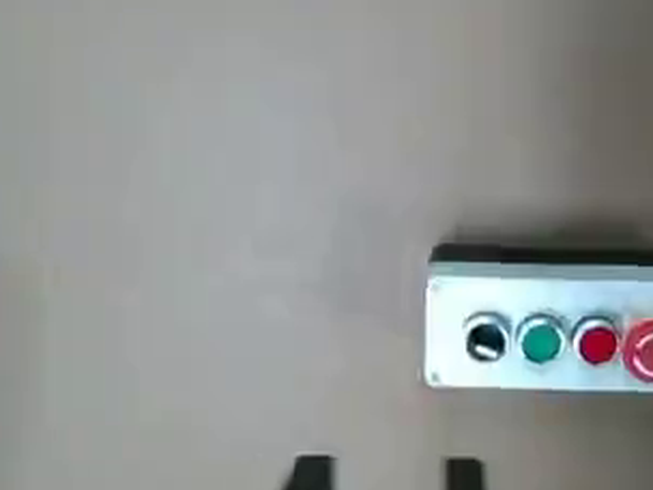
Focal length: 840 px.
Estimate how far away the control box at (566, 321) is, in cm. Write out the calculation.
Physical span: about 7.8 cm
Endpoints: (564, 389), (568, 260)
Span in the image = sqrt((568 - 564)^2 + (389 - 260)^2) = 129 px
Depth = focal length * physical span / span in the image = 840 * 7.8 / 129 = 50.8 cm
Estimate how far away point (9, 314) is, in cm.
58.2
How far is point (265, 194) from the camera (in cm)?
55.5
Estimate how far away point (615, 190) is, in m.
0.548
